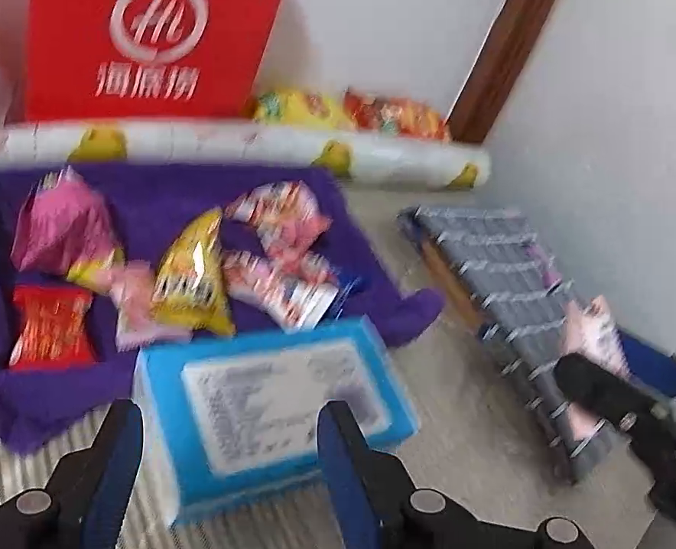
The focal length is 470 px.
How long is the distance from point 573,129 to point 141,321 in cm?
70.1

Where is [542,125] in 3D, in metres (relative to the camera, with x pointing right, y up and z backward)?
(0.357, 0.248, -0.717)

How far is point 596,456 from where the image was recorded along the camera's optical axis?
39.7cm

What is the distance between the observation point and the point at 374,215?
0.55 m

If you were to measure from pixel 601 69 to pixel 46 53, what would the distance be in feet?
2.43

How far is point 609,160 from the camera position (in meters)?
0.63

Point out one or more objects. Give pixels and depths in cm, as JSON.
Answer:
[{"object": "blue box", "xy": [277, 411], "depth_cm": 24.6}, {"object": "purple cloth", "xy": [177, 190], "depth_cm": 40.8}]

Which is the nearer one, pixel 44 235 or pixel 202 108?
pixel 44 235

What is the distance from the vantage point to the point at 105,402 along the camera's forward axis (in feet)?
0.81

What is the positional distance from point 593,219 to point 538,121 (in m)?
0.18

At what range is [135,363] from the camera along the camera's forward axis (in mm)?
252

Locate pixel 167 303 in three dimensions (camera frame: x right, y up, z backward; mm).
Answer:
(-112, -19, -295)

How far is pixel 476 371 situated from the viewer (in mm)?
437

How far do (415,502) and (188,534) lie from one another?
21.0 centimetres

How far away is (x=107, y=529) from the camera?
73mm

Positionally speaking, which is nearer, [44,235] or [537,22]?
[44,235]

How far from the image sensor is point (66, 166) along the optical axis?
13.33 inches

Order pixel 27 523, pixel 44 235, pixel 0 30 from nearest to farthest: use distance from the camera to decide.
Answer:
pixel 27 523, pixel 44 235, pixel 0 30
